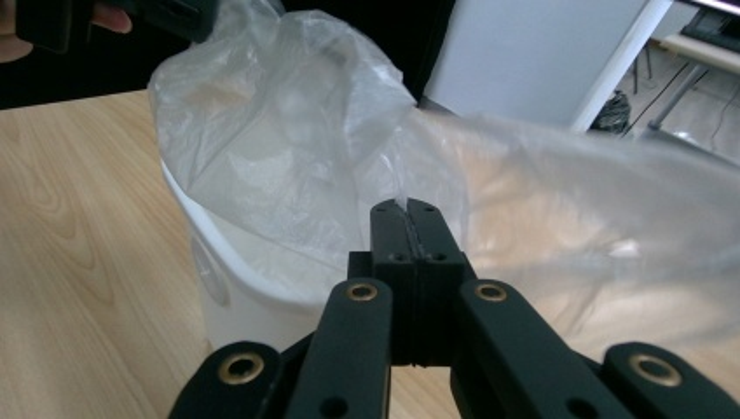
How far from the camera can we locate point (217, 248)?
0.132 m

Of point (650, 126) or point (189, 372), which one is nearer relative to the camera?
point (189, 372)

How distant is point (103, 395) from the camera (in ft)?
0.749

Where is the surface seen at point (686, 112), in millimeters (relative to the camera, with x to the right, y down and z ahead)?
(2006, -615, 2365)

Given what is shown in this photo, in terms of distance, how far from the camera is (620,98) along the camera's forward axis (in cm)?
223.2

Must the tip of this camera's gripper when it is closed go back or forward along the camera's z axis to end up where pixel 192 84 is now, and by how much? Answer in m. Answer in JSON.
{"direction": "forward", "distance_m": 0.057}

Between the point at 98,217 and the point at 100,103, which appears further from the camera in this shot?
the point at 100,103

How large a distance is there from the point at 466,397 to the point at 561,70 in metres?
1.857

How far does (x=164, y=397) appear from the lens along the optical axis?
0.771 feet

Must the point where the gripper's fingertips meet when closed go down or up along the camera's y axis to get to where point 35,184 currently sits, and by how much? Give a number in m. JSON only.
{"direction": "up", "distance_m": 0.032}

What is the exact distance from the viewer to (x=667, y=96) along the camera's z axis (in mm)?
1518

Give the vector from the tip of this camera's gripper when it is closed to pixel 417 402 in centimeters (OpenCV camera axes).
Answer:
(2.6, 12.8, 15.5)

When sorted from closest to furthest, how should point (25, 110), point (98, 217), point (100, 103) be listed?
point (98, 217), point (25, 110), point (100, 103)

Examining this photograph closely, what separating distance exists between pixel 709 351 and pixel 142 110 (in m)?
0.665

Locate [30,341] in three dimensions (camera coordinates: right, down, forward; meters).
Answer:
(-0.217, 0.084, 0.242)

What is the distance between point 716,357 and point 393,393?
1.084ft

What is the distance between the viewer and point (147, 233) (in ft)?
1.066

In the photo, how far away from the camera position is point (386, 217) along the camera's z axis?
0.331 feet

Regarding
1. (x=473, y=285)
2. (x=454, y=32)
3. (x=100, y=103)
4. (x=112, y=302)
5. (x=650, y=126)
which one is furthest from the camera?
(x=454, y=32)

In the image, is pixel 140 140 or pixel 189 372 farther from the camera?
pixel 140 140

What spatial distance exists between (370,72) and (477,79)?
183.5 cm

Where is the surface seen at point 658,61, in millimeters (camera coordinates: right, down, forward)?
(2909, -1483, 3757)

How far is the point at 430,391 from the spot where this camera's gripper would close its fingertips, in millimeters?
208

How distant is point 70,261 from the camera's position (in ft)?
0.951

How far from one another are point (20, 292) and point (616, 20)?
184.7 centimetres

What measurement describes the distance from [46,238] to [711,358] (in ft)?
1.964

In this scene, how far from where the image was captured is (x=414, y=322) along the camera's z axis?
0.080 metres
